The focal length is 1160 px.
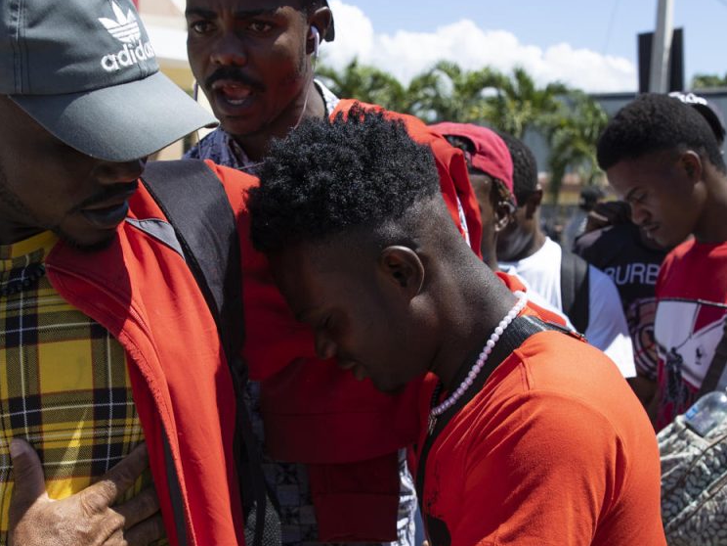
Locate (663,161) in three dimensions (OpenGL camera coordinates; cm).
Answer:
(89, 32, -359)

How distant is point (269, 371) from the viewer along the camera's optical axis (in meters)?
2.14

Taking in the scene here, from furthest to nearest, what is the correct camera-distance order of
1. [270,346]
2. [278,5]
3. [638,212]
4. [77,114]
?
[638,212], [278,5], [270,346], [77,114]

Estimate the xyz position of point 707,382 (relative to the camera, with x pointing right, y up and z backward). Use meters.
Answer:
(0.97, -0.31, -3.34)

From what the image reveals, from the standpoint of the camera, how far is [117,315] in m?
1.82

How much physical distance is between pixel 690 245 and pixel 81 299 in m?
2.38

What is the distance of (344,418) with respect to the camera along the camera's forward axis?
2.14 m

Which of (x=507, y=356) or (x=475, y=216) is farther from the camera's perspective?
(x=475, y=216)

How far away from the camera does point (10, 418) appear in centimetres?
182

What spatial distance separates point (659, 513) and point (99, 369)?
3.10 ft

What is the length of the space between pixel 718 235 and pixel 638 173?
0.98 ft

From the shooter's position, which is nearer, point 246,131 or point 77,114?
point 77,114

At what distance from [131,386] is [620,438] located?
77cm

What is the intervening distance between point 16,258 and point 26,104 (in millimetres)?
289

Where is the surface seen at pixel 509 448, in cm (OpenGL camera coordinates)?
(22, -27, -176)

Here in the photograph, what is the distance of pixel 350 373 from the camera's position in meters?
2.07

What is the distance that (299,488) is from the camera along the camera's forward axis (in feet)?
7.44

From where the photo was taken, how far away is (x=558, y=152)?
87.3 feet

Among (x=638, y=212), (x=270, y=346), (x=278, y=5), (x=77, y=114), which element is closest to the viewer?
(x=77, y=114)

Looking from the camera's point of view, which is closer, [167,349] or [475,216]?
[167,349]

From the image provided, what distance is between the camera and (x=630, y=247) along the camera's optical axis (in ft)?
17.6

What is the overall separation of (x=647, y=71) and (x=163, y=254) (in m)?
12.9

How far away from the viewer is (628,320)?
487 cm
